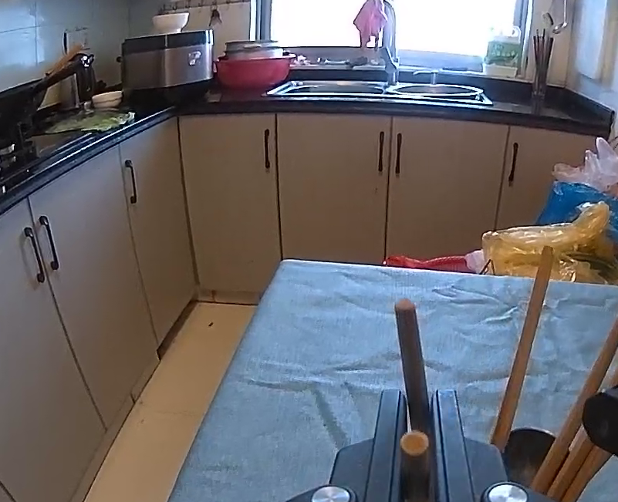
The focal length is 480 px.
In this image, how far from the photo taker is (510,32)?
1700 mm

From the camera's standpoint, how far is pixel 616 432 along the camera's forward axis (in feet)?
0.348

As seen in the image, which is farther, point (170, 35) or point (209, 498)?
point (170, 35)

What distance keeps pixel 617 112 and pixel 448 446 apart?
59.76 inches

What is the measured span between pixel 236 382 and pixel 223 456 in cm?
8.6

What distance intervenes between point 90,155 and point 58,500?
2.751 feet

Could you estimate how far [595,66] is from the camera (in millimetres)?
1289

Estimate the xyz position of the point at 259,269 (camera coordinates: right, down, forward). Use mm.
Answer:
(-185, 67, 1763)

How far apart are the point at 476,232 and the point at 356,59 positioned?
95.8 cm

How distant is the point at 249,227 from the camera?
5.540 feet

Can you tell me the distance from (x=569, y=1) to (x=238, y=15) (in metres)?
1.368

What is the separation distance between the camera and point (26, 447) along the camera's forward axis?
0.856 metres

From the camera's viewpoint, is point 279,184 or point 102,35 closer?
point 279,184

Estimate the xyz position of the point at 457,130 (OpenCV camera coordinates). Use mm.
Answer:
(447, -378, 1382)

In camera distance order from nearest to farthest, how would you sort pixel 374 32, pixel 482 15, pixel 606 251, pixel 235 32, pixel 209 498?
pixel 209 498 → pixel 606 251 → pixel 374 32 → pixel 482 15 → pixel 235 32

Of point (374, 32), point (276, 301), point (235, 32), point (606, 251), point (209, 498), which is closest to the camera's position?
point (209, 498)

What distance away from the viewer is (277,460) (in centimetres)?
34.1

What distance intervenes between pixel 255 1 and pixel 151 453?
5.773ft

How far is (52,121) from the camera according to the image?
54.84 inches

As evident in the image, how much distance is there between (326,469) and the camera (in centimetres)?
33.2

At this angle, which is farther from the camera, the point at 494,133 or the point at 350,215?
the point at 350,215

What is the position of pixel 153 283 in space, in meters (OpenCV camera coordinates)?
(-0.513, 0.097, 1.490)

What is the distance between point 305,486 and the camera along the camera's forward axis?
31.9 centimetres
